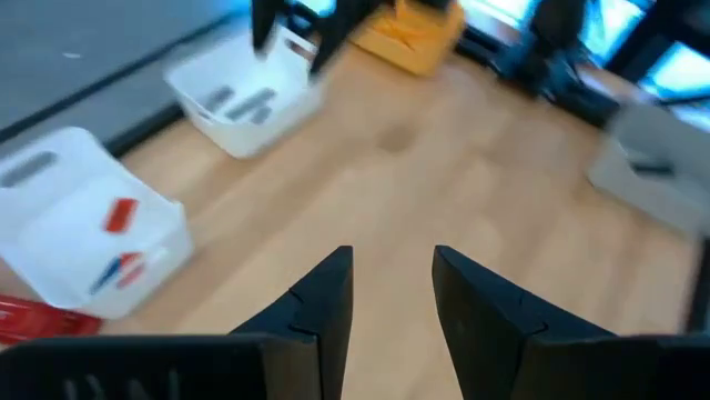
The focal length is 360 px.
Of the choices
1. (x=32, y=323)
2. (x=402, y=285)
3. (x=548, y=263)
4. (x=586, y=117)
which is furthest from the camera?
(x=586, y=117)

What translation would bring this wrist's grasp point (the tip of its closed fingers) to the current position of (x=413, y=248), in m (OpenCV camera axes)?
(0.062, 0.040, 0.361)

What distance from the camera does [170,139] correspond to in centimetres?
51.9

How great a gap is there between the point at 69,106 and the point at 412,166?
1761 mm

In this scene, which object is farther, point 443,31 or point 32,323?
point 443,31

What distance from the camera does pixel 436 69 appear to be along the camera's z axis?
2.203 ft

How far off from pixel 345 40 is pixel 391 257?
0.28 metres

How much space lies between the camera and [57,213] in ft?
1.43

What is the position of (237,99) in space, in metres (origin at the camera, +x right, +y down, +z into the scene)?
(-0.192, -0.165, 0.570)

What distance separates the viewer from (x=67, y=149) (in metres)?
0.42

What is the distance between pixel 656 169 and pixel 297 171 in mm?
577

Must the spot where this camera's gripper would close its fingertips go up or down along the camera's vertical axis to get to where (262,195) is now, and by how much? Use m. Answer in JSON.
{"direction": "up", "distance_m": 0.030}

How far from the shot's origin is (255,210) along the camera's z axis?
474mm

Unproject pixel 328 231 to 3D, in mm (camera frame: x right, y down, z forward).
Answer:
(-38, 37, 470)

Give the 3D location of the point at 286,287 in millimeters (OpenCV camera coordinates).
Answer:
(-85, 99, 426)

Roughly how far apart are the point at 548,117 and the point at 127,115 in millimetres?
1693

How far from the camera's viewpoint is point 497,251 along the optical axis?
48.1cm

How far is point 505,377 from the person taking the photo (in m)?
0.06

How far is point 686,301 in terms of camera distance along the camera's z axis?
0.47m

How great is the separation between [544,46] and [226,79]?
0.53m

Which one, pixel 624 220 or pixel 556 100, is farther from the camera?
pixel 556 100

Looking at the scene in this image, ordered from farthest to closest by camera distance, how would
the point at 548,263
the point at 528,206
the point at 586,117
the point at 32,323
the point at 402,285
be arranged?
the point at 586,117, the point at 528,206, the point at 548,263, the point at 402,285, the point at 32,323

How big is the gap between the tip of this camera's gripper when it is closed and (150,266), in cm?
35.2

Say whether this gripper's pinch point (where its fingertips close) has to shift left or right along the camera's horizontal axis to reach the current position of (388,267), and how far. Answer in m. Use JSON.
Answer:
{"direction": "right", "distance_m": 0.028}

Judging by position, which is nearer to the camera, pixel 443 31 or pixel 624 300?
pixel 624 300

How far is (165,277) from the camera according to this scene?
1.349 feet

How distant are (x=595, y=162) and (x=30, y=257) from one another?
762 millimetres
